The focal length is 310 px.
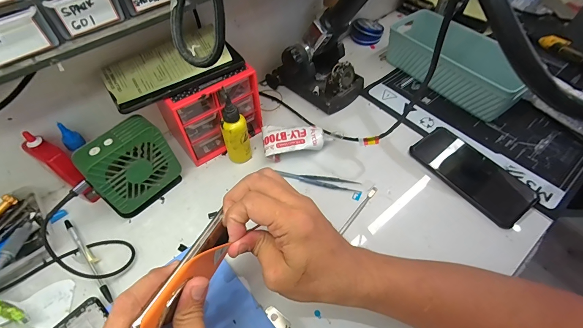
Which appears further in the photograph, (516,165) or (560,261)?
(560,261)

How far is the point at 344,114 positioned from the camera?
0.527 m

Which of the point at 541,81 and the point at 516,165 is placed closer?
the point at 541,81

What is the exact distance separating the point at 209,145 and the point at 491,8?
1.260 ft

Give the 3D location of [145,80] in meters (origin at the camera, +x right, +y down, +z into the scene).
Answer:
(-0.182, -0.103, 0.386)

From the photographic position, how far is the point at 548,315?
10.77 inches

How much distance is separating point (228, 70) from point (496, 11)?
299 millimetres

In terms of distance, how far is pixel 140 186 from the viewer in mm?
401

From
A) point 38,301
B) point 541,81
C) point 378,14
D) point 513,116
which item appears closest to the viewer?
point 541,81

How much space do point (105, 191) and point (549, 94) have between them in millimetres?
458

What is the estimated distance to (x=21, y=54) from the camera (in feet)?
0.766

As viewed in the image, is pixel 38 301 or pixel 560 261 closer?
pixel 38 301

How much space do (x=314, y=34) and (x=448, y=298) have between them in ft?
1.277

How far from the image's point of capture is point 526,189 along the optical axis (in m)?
0.425

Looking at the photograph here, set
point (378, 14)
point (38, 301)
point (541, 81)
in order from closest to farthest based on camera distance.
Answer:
point (541, 81) → point (38, 301) → point (378, 14)

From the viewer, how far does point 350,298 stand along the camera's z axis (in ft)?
0.857

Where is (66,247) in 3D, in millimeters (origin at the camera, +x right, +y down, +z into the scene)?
(-278, 103, 383)

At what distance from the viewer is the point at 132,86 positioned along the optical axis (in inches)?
15.04

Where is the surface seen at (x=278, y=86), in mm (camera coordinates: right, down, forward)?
(-25, -145, 582)

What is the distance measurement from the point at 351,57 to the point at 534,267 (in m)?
1.078

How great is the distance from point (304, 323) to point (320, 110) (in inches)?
13.28

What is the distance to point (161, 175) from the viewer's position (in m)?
0.418

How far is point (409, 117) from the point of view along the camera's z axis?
525 millimetres
